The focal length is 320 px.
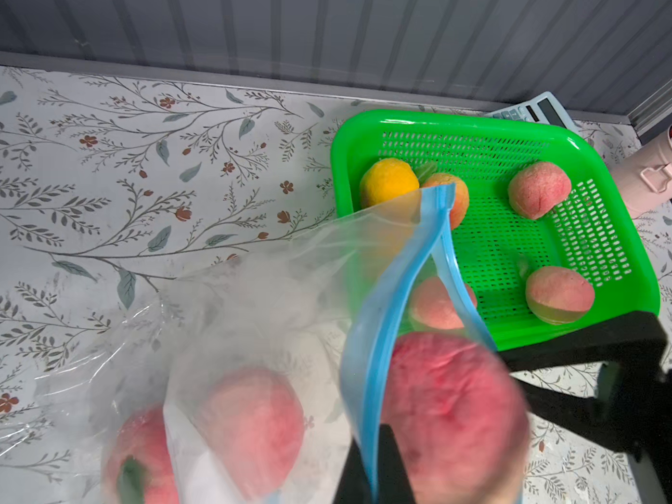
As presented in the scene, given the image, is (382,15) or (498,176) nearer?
(382,15)

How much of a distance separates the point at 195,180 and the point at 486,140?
353 millimetres

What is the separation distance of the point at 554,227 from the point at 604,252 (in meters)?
0.075

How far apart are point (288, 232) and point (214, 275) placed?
9.1cm

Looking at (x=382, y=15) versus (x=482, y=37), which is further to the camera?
(x=482, y=37)

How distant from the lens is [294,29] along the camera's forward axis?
16.64 inches

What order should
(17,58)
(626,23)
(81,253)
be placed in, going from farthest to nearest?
(626,23) → (17,58) → (81,253)

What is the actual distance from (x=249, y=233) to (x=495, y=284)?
0.315 meters

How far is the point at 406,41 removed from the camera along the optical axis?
1.466 ft

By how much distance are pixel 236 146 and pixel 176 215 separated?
0.109 m

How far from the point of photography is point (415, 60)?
474 mm

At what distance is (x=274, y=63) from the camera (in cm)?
45.9

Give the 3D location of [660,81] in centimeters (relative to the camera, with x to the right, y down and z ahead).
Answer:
(63.6, -31.5, 55.9)

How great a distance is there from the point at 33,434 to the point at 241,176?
28.4cm

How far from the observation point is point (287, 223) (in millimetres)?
398

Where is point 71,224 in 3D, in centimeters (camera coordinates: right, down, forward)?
(-26.0, -2.5, 36.0)

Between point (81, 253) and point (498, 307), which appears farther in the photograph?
point (498, 307)

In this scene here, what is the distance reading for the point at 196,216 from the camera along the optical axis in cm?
38.3

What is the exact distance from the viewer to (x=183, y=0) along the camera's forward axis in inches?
15.33

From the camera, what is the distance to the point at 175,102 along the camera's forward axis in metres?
0.434

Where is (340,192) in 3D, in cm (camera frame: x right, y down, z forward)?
(0.6, -5.2, 31.0)

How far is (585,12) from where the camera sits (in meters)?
0.430

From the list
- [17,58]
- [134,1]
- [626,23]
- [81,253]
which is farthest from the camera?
[626,23]
